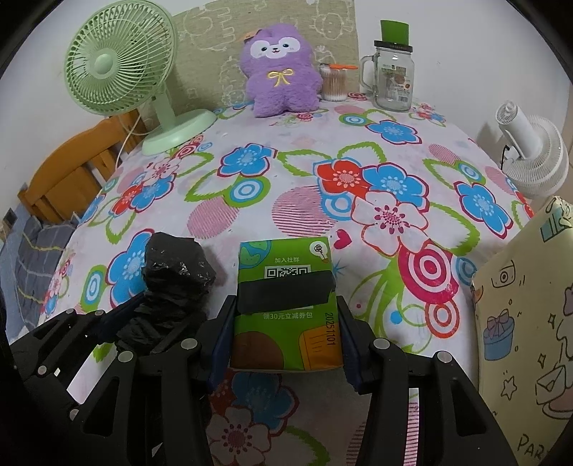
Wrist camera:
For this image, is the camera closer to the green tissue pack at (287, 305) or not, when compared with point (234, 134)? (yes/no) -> yes
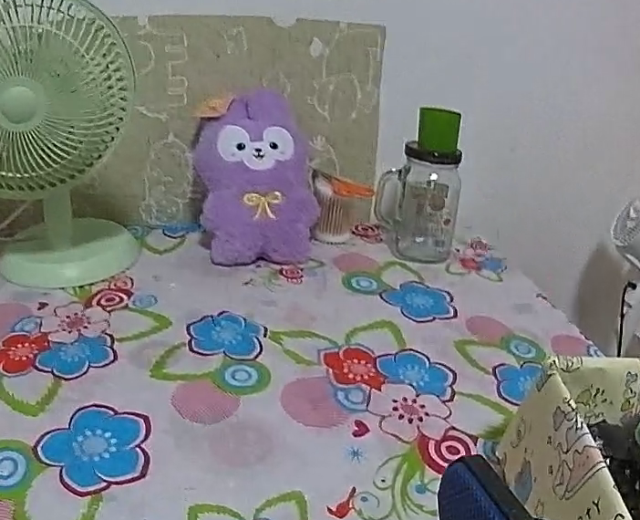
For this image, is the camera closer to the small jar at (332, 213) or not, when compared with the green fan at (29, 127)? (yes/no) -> no
